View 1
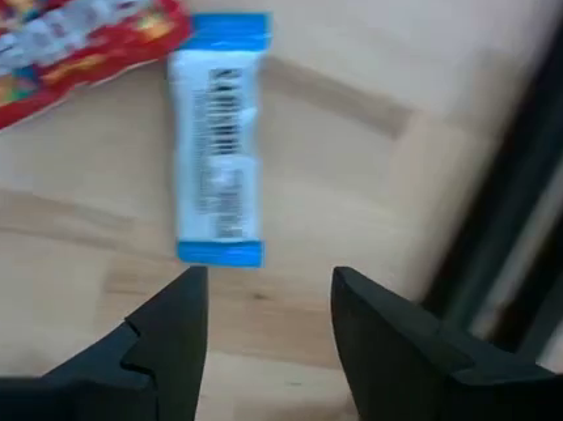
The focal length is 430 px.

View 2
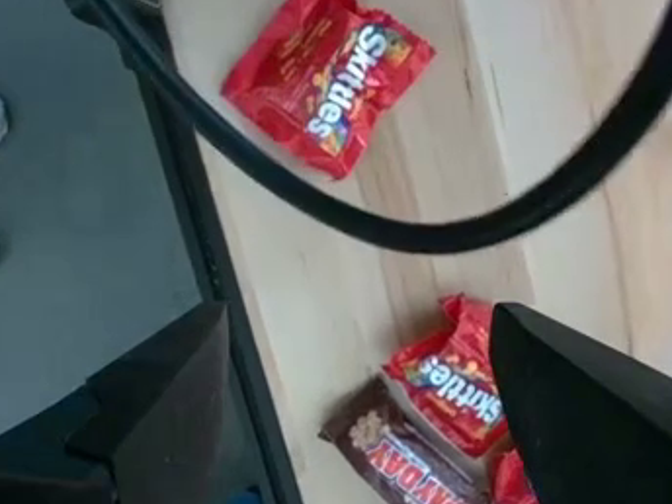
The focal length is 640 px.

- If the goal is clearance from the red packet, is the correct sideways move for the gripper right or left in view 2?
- left
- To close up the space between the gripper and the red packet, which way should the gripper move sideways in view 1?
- left
